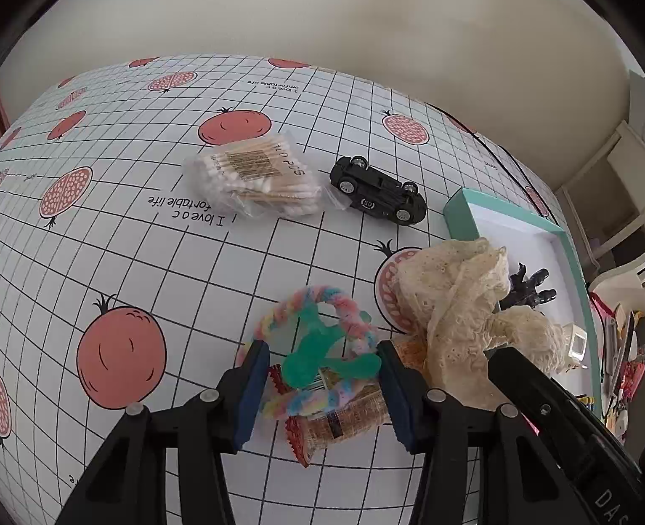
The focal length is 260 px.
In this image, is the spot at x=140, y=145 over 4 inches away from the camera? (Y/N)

Y

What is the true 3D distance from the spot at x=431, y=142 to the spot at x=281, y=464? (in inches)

13.6 inches

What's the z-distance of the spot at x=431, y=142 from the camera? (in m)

0.277 meters

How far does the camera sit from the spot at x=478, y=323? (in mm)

114 millimeters

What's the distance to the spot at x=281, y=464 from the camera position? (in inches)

4.2 inches

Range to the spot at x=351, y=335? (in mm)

113 millimeters

